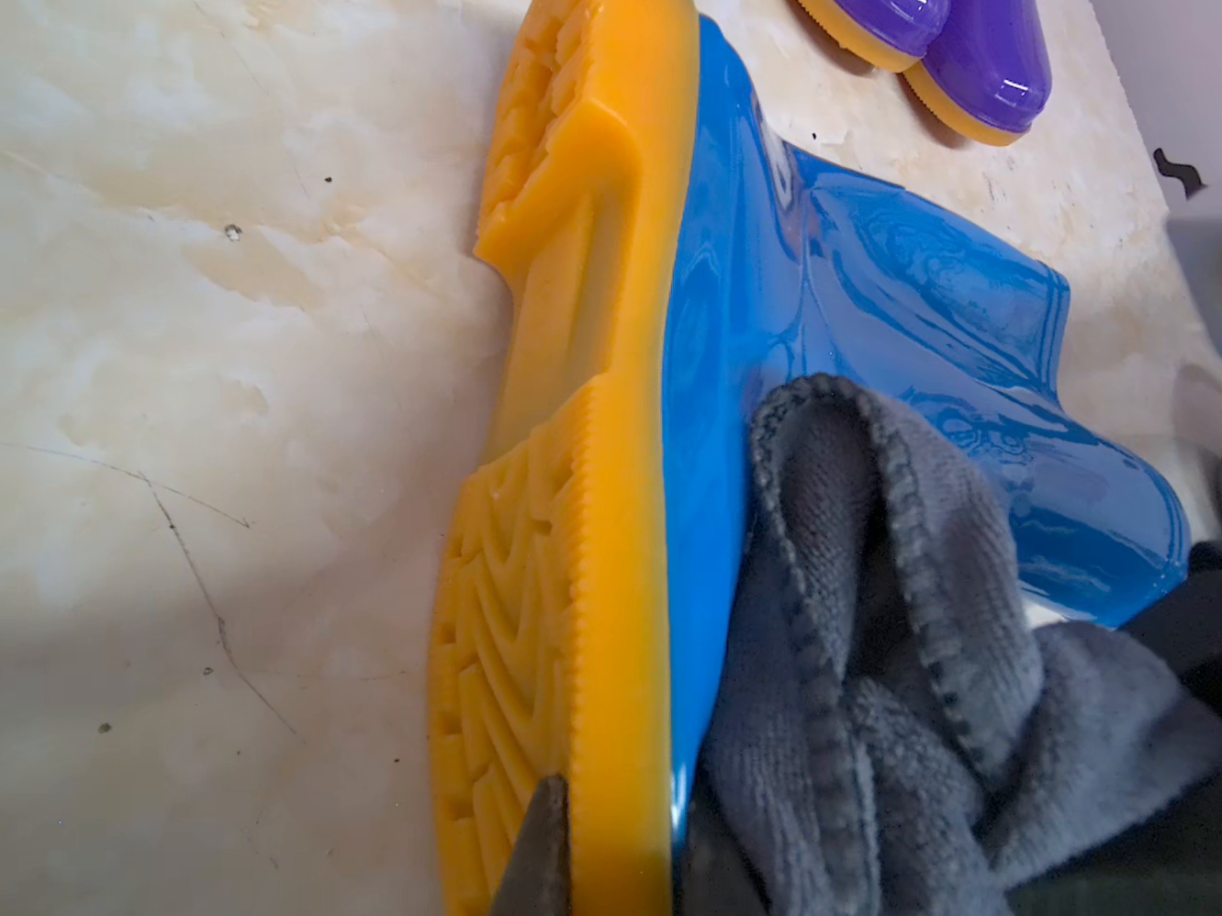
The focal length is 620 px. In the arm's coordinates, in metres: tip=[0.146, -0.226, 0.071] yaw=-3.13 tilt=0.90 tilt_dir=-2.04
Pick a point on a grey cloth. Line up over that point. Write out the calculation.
Grey cloth: at (932, 749)
Going straight down, the gripper lands at: (611, 818)
Error right in the image ≈ 0.031 m
Error up in the image ≈ 0.011 m
Image right, in the arm's axes = (cos(yaw), sin(yaw)) = (cos(-3.13), sin(-3.13)) = (-1.000, -0.012)
Image up, in the arm's axes = (-sin(yaw), cos(yaw)) = (0.012, -1.000)
Move = error right × image right + error up × image up = 0.031 × (-1.000, -0.012) + 0.011 × (0.012, -1.000) = (-0.031, -0.011) m
Target = tip + move = (0.146, -0.226) + (-0.031, -0.011) = (0.115, -0.237) m
Distance to move = √((-0.031)² + (-0.011)²) = 0.033 m
Lined up before moving (within 0.02 m)? 0.033 ≥ 0.02, so no
